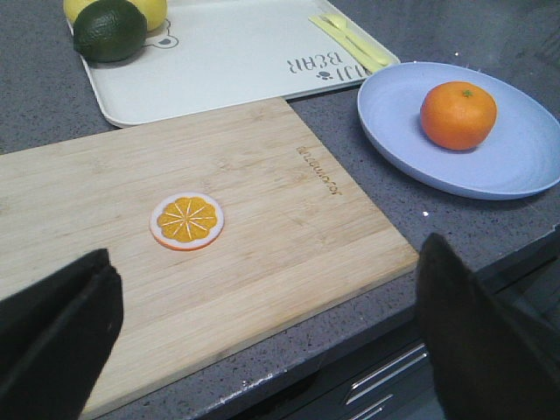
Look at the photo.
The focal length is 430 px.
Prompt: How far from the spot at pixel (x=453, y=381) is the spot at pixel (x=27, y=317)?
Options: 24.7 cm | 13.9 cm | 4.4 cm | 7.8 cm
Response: 7.8 cm

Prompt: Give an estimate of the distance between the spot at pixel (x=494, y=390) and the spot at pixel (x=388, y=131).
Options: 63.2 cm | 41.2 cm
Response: 41.2 cm

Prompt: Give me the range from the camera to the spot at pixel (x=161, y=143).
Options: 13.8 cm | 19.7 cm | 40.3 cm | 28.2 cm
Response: 40.3 cm

